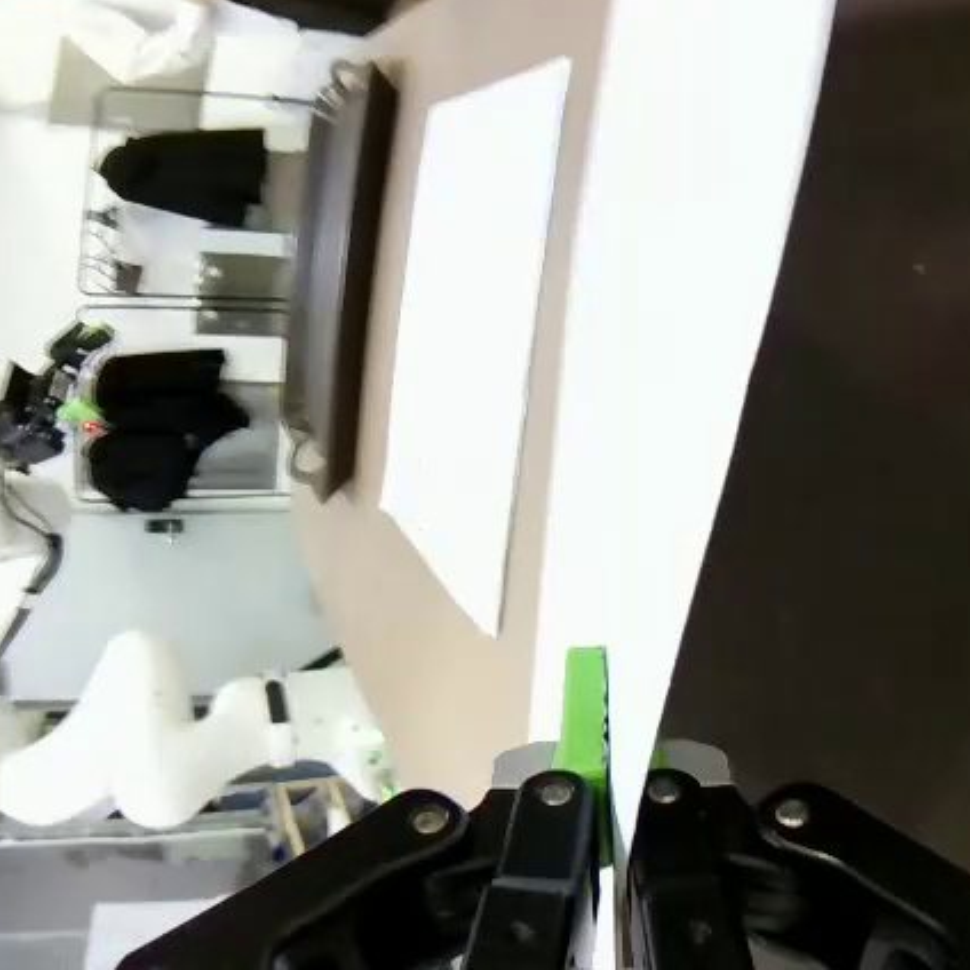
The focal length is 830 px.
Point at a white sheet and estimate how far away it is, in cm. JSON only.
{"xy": [488, 163], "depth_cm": 45.1}
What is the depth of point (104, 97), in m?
3.46
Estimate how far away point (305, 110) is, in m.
3.94
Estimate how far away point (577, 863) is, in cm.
8.8
